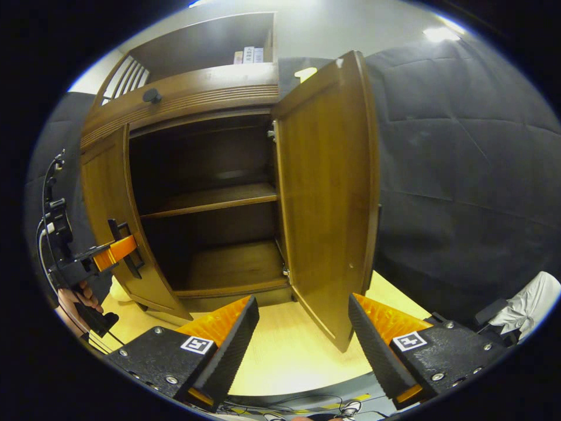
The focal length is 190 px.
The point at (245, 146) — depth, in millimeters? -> about 650 millimeters
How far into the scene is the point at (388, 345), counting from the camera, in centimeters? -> about 5.6 centimeters
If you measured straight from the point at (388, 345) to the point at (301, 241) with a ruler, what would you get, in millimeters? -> about 275 millimeters
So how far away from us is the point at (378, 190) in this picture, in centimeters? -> about 13.4 centimeters
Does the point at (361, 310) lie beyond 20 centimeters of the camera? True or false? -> false
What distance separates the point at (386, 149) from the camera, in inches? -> about 29.8 inches
